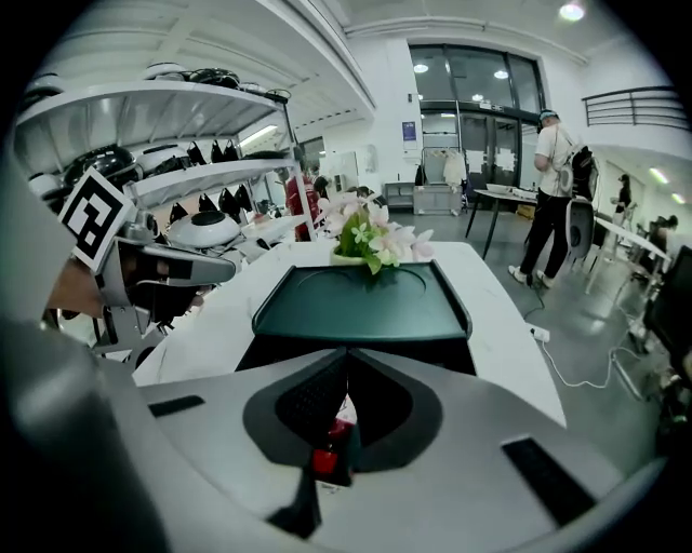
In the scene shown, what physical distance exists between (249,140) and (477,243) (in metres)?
6.013

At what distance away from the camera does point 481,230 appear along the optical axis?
2.367 metres

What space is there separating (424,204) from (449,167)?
1113mm

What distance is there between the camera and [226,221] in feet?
2.271

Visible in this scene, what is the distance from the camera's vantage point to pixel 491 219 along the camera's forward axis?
2773 millimetres

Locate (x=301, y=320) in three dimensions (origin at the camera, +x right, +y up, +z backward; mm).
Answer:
(-57, -57, -186)

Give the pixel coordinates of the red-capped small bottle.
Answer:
[328,452]

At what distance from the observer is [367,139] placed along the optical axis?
3.278 meters

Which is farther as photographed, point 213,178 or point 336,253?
point 213,178

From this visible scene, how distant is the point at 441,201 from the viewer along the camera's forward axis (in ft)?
10.741

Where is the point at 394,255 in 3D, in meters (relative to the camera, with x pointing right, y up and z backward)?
(0.072, 0.027, -0.253)

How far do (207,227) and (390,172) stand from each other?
4.008 meters

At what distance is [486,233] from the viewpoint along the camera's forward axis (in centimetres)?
223.3

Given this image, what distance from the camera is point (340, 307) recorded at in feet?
0.650

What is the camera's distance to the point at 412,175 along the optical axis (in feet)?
11.225

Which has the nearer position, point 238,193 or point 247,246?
point 247,246

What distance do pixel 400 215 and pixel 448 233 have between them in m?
1.453

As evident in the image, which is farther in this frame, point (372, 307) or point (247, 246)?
point (247, 246)
